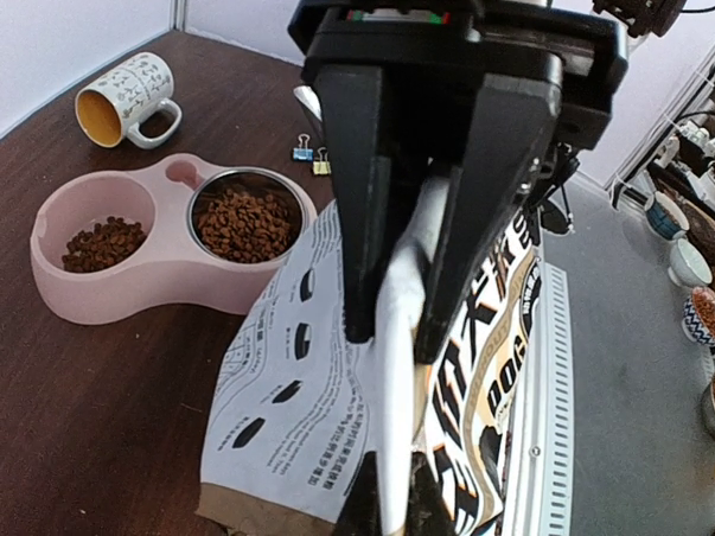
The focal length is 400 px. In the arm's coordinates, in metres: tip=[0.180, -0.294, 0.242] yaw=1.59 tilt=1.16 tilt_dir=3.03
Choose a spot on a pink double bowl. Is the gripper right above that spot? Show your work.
Pink double bowl: pixel (172, 268)
Spot straight below the gripper: (304, 519)
Offset right in the image ≈ -0.144 m
Offset up in the image ≈ 0.177 m
Image right, in the arm's axes = (cos(yaw), sin(yaw)) = (cos(1.59), sin(1.59)) = (-0.019, 1.000)
Image up, in the arm's axes = (-sin(yaw), cos(yaw)) = (-1.000, -0.019)
Move = offset right * image right + offset up * image up = -0.144 * (-0.019, 1.000) + 0.177 * (-1.000, -0.019) = (-0.174, -0.147) m
New position = tip + move = (0.180, -0.294) + (-0.174, -0.147) = (0.006, -0.441) m
Length of the move = sqrt((-0.174)^2 + (-0.147)^2) = 0.228 m
Lined up (within 0.02 m)? 0.228 >= 0.02, so no
